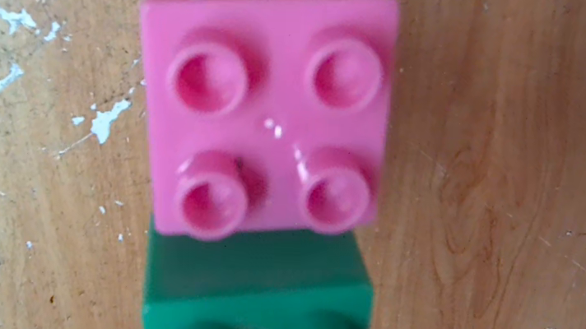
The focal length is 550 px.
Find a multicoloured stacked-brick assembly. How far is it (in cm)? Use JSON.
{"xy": [266, 44], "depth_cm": 6.7}
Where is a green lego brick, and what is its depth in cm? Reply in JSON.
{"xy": [254, 304], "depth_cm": 7.3}
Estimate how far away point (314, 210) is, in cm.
7.3
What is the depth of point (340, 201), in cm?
7.4
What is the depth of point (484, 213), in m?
0.211
